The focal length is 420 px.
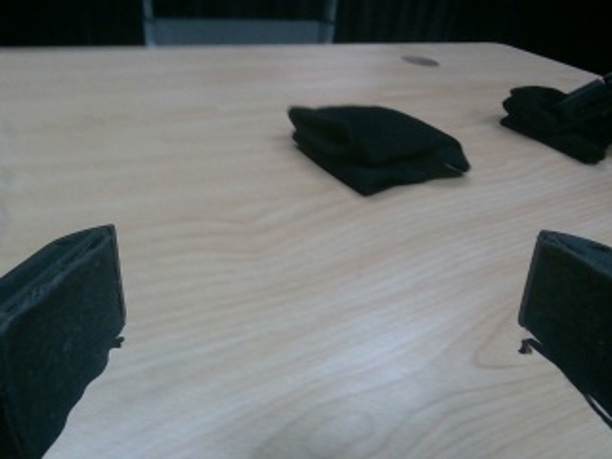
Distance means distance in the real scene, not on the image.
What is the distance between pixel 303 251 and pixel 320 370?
2.74 inches

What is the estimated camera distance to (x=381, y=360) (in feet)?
0.540

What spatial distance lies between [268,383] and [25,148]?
0.752 ft

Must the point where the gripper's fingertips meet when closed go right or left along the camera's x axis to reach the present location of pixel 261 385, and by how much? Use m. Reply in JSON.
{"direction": "left", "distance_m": 0.020}

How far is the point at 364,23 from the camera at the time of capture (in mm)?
1869

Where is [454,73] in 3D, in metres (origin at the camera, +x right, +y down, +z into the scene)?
(0.187, -0.198, 0.536)

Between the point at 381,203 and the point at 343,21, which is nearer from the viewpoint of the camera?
the point at 381,203

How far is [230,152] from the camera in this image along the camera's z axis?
0.947ft

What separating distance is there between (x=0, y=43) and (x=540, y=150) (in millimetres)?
1802

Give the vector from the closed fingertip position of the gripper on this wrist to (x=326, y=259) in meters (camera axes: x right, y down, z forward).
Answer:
(0.007, 0.007, 0.096)

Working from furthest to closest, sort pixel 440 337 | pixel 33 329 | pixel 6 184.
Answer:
pixel 6 184 > pixel 440 337 > pixel 33 329

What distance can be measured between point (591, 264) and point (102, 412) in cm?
14.1

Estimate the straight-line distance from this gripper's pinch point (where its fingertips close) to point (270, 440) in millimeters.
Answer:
65

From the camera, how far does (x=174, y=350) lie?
0.507ft

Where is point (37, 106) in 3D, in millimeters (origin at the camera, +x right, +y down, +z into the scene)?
(-210, -97, 311)

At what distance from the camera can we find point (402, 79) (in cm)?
48.2

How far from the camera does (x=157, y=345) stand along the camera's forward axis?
155mm

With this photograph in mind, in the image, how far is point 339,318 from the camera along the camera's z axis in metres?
0.179

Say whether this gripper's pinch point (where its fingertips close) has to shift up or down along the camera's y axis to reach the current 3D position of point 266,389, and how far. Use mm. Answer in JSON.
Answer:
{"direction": "down", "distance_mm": 49}

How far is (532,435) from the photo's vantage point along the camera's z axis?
0.482 ft

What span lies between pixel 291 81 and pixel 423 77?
172 mm

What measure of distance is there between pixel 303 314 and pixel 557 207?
0.203 meters

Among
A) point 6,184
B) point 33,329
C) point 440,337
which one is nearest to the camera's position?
point 33,329

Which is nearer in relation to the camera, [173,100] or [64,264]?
[64,264]

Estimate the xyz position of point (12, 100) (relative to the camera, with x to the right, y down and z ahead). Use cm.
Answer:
(-23.3, -10.2, 31.4)

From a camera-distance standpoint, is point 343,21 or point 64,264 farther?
point 343,21

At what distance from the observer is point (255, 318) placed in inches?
6.81
